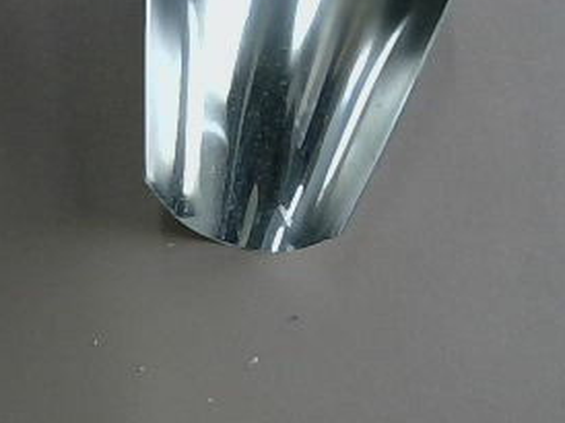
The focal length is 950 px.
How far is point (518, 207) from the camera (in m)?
0.33
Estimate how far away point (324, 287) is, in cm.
33.5
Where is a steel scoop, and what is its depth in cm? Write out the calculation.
Position in the image: (293, 25)
Endpoints: (145, 36), (436, 36)
Size in pixels = 436 - 145 = 291 px
True size ≈ 9.2 cm
Depth = focal length · true size / size in pixels = 950 · 9.2 / 291 = 30.0 cm
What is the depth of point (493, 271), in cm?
33.4
